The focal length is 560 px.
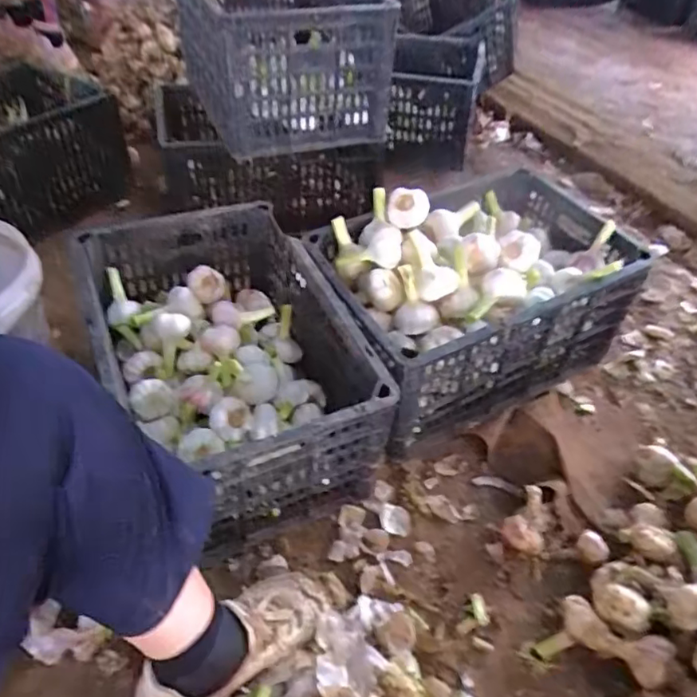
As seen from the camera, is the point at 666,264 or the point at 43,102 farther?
the point at 666,264

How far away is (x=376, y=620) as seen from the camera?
0.67 metres

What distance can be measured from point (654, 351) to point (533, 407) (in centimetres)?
30.6

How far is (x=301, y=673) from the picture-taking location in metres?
0.58

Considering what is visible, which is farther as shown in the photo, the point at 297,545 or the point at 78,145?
the point at 78,145

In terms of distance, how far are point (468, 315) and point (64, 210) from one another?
79.9 cm

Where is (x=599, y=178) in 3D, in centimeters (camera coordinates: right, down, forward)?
(62.1, -42.2, 137.6)

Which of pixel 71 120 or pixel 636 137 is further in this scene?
pixel 636 137

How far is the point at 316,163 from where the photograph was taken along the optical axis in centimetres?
107.0

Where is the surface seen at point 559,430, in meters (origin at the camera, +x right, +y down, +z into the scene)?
(0.335, 0.130, 0.883)

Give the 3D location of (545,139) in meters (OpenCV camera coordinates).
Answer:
(0.542, -0.575, 1.531)

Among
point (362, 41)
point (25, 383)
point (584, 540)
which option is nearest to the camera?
point (25, 383)

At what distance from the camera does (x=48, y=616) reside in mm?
625

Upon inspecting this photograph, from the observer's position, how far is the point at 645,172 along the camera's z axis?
4.401 ft

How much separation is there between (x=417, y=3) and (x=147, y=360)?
76.96 inches

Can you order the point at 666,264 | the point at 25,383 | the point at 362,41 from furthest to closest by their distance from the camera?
the point at 666,264, the point at 362,41, the point at 25,383

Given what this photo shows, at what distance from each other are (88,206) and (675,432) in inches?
44.24

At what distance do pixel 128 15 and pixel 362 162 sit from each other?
2.592 feet

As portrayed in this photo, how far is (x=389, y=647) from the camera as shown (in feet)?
2.11

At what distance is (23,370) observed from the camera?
0.36 m

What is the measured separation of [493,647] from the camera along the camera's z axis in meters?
0.66

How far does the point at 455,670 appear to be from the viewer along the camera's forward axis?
0.64 metres

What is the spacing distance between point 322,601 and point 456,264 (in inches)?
18.79
